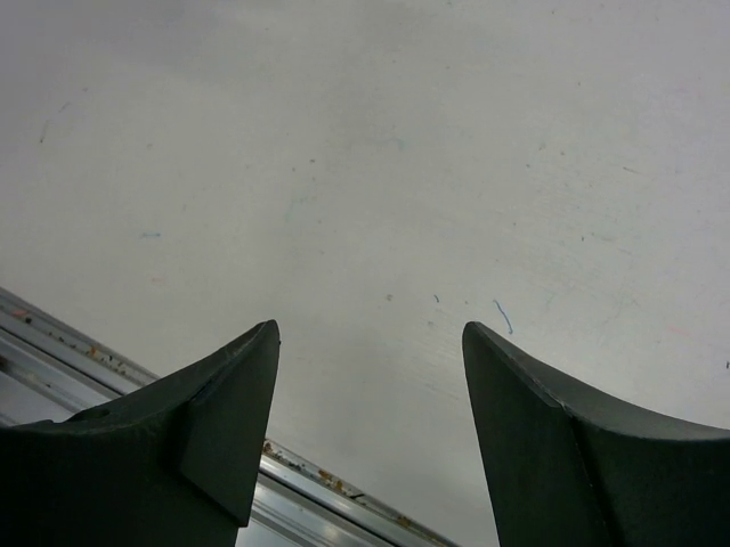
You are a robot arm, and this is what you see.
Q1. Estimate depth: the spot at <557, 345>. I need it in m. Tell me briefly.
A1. Seen from the camera, the spot at <557, 345> lies at a depth of 0.282 meters.

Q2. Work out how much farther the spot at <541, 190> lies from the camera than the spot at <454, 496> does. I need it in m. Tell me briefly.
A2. The spot at <541, 190> sits deeper in the scene than the spot at <454, 496>, by 0.057 meters.

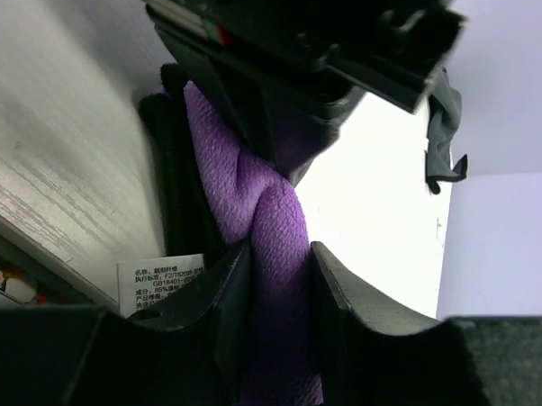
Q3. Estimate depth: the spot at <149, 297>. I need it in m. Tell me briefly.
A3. Seen from the camera, the spot at <149, 297> lies at a depth of 0.127 meters.

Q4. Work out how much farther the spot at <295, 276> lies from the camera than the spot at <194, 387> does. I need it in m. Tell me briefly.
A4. The spot at <295, 276> sits deeper in the scene than the spot at <194, 387>, by 0.064 meters.

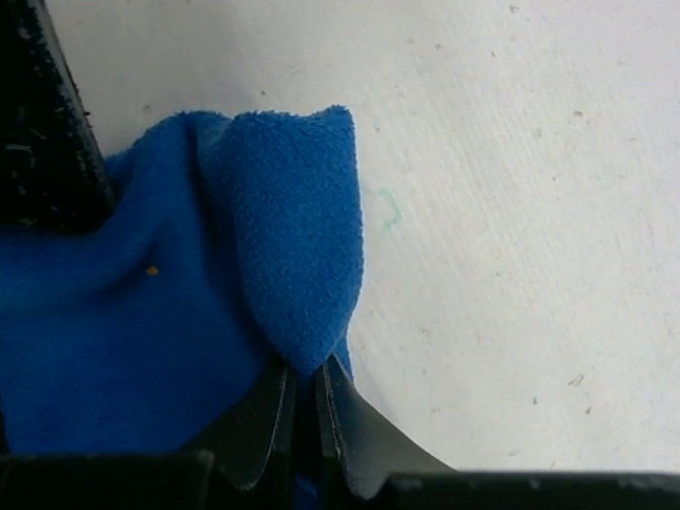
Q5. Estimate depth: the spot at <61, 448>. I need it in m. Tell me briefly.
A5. Seen from the camera, the spot at <61, 448> lies at a depth of 0.143 meters.

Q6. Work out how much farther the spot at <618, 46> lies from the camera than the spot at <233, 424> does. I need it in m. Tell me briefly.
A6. The spot at <618, 46> sits deeper in the scene than the spot at <233, 424>, by 0.121 meters.

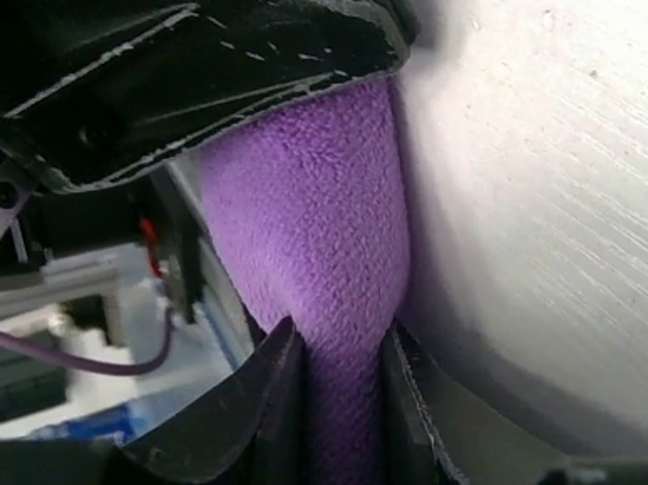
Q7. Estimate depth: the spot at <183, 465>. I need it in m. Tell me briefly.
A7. Seen from the camera, the spot at <183, 465> lies at a depth of 0.069 meters.

